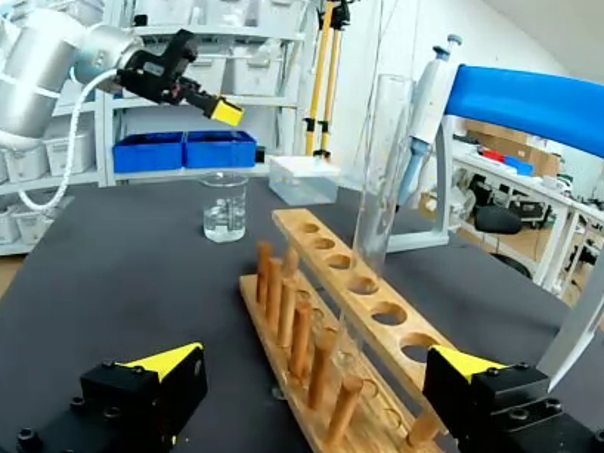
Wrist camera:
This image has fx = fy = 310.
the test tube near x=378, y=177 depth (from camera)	6.3 in
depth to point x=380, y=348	5.6 in
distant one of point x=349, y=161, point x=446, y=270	point x=349, y=161
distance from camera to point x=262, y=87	65.4 in
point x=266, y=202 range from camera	22.6 in
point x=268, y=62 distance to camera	62.0 in
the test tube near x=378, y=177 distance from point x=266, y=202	16.9 in
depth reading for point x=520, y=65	117.8 in
